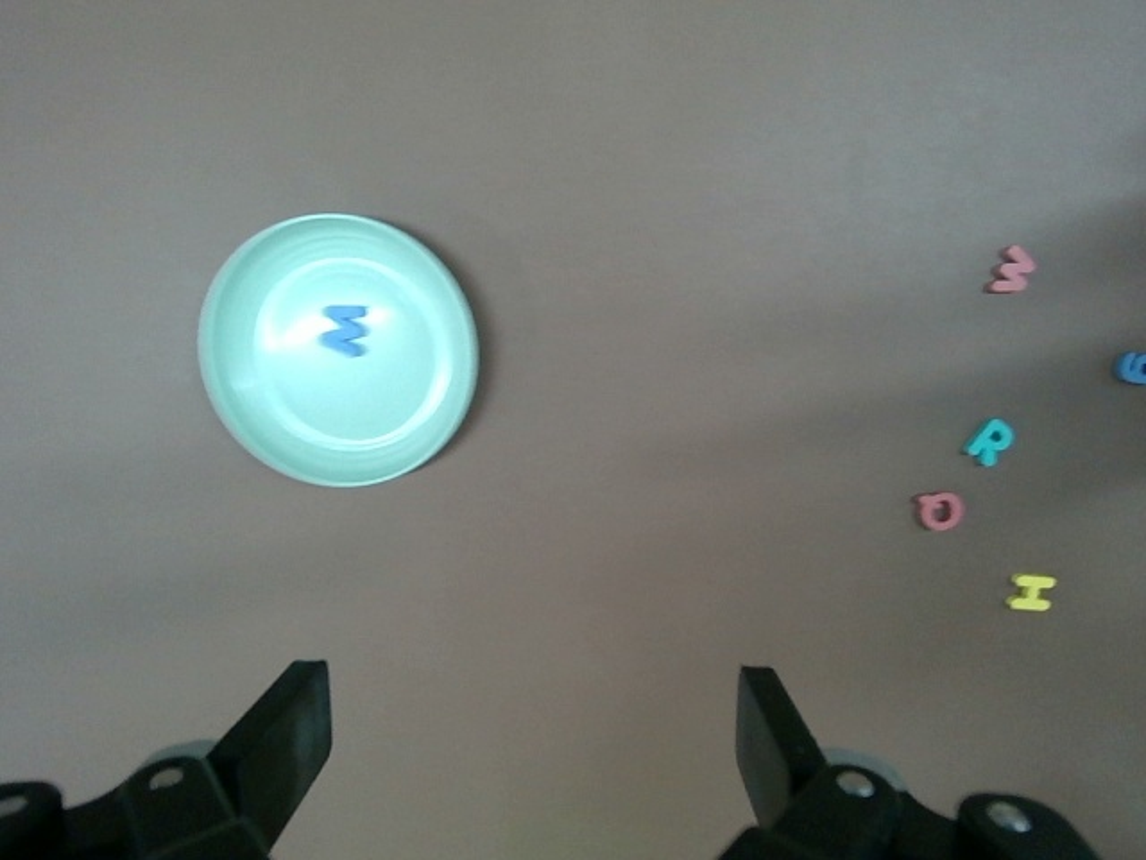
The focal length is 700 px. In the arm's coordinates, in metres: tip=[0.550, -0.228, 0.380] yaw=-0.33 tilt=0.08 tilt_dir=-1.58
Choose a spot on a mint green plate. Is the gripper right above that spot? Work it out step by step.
Mint green plate: at (341, 339)
Spot straight below the gripper: (553, 437)
Gap right in the image ≈ -0.158 m
Gap up in the image ≈ 0.080 m
Image right, in the arm's axes = (cos(yaw), sin(yaw)) = (cos(-0.33), sin(-0.33)) = (0.946, -0.324)
Image up, in the arm's axes = (-sin(yaw), cos(yaw)) = (0.324, 0.946)
Move = gap right * image right + gap up * image up = -0.158 * (0.946, -0.324) + 0.080 * (0.324, 0.946) = (-0.124, 0.127) m
New position = tip + move = (0.550, -0.228) + (-0.124, 0.127) = (0.426, -0.101) m
Distance to move = sqrt((-0.124)^2 + 0.127^2) = 0.177 m
Lined up (within 0.02 m)? 0.177 >= 0.02, so no
